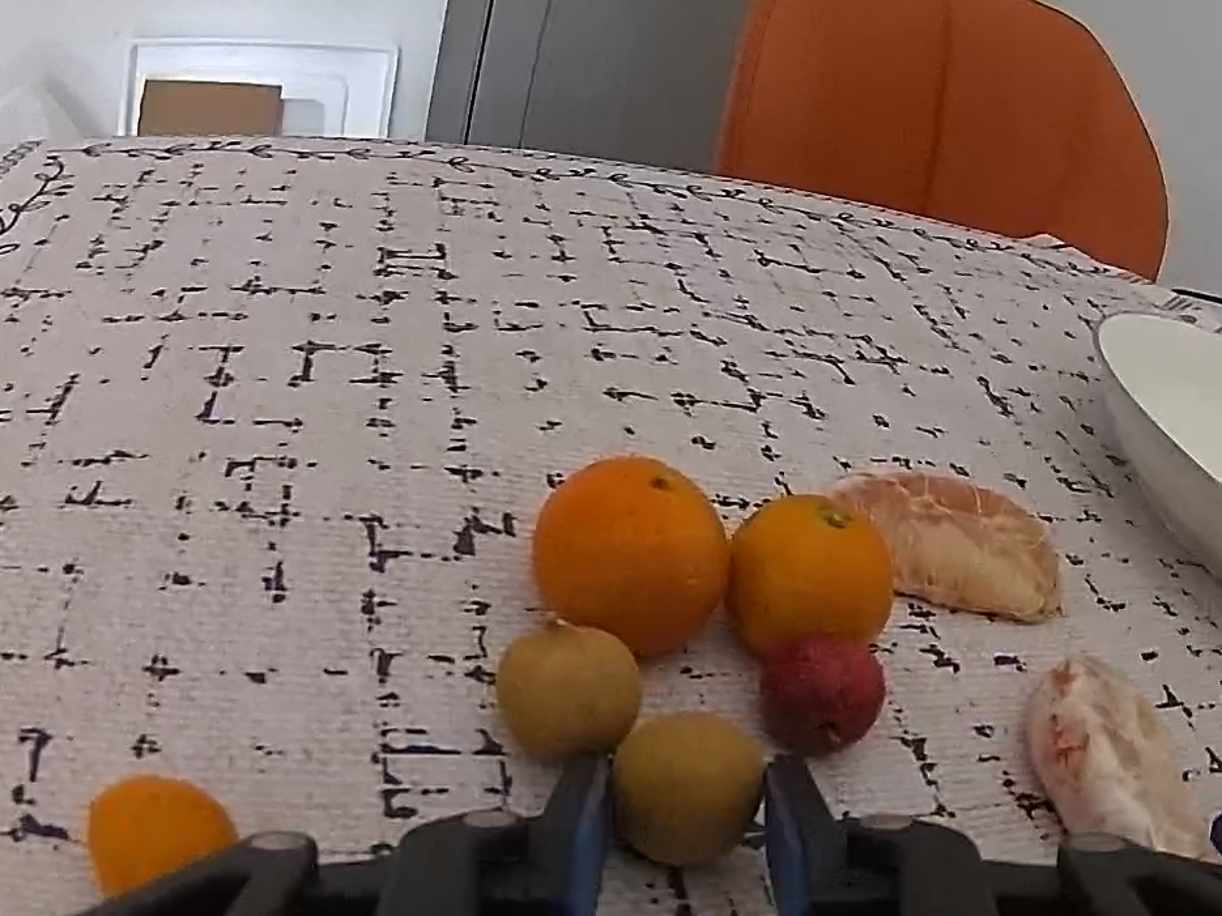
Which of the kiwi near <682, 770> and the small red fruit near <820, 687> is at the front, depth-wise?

That's the kiwi.

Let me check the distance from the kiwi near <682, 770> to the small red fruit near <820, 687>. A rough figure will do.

About 5 cm apart.

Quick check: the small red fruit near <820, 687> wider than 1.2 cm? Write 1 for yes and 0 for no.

1

